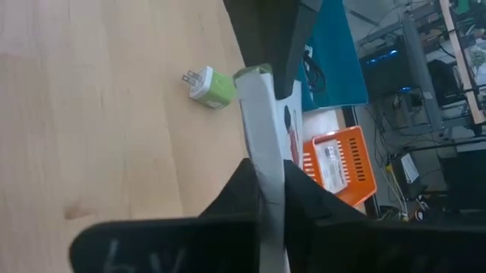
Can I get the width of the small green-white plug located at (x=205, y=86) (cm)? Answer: 3.9
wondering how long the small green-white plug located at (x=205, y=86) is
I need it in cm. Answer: 5.9
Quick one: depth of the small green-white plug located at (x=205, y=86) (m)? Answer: 0.256
